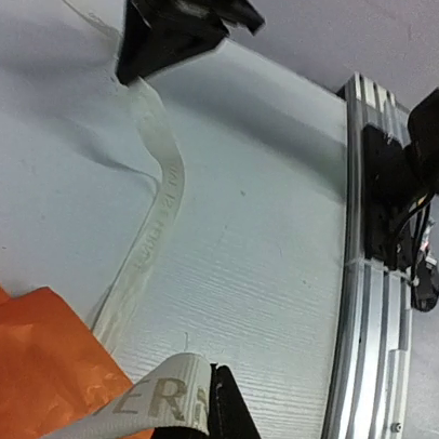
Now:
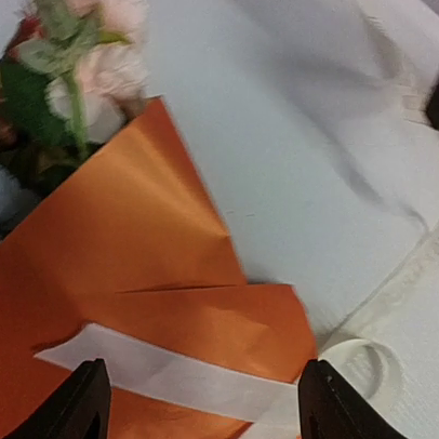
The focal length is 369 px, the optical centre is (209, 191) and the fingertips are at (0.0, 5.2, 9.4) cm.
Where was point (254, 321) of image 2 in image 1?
[23, 324]
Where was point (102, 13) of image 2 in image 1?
out of view
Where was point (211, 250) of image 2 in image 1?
out of view
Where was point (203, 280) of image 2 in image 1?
out of view
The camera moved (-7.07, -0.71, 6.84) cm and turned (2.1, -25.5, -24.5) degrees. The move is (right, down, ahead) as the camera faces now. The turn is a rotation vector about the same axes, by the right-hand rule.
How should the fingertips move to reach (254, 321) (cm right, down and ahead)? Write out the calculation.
In image 1: (23, 324)
Lens distortion: too large to triangulate
Depth by eye ≈ 17.6 cm
Right of the camera ≈ 2.3 cm
Down from the camera ≈ 6.5 cm
From the fingertips = (right, down, depth) - fingertips = (2.3, 6.5, 17.6) - (0.0, 5.2, 9.4) = (2.3, 1.3, 8.2) cm
Would closing now pinch that exact spot? no
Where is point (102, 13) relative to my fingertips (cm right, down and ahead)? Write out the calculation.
In image 1: out of view, so can't triangulate
Depth by eye ≈ 18.4 cm
Right of the camera ≈ -6.0 cm
Down from the camera ≈ -9.9 cm
From the fingertips = (right, down, depth) - fingertips = (-6.0, -9.9, 18.4) - (0.0, 5.2, 9.4) = (-6.0, -15.1, 9.0) cm
Would closing now pinch that exact spot? no
